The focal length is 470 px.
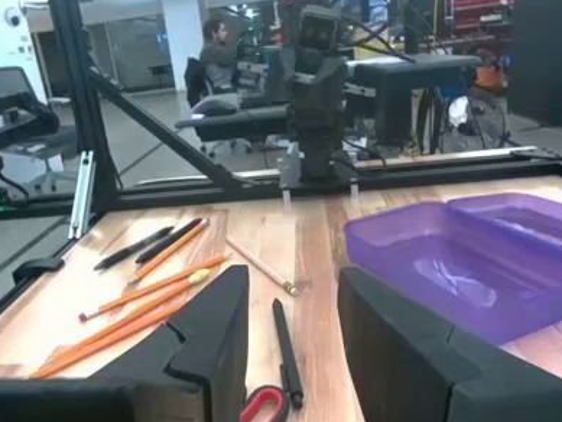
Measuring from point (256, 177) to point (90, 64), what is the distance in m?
0.332

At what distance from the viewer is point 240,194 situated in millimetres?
794

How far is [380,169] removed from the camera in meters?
0.816

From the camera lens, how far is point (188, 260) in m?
0.580

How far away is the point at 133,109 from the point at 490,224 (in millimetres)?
552

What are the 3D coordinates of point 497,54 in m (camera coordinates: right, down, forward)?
(1.974, -1.435, 4.364)

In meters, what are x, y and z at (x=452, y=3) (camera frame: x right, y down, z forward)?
(1.525, -1.848, 4.217)

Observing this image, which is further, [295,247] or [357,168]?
[357,168]

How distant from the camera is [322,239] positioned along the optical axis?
0.601m

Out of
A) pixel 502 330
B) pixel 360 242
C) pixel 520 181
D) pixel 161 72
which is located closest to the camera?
pixel 502 330

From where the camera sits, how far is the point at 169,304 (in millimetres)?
482

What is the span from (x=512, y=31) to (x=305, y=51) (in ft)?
14.701

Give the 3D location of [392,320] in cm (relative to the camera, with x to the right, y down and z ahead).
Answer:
(1.8, 1.8, 7.8)

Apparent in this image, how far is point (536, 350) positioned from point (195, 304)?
36.6 centimetres

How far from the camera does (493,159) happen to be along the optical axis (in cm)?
80.1

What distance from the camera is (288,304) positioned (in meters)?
0.462

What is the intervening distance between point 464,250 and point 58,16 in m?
0.666

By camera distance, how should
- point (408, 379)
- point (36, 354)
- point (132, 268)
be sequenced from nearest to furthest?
point (408, 379), point (36, 354), point (132, 268)

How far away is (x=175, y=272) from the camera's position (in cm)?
55.3

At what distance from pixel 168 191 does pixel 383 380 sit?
78.1 cm

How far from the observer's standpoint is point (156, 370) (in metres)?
0.059

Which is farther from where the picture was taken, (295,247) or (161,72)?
(161,72)

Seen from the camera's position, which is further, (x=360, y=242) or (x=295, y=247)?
(x=295, y=247)
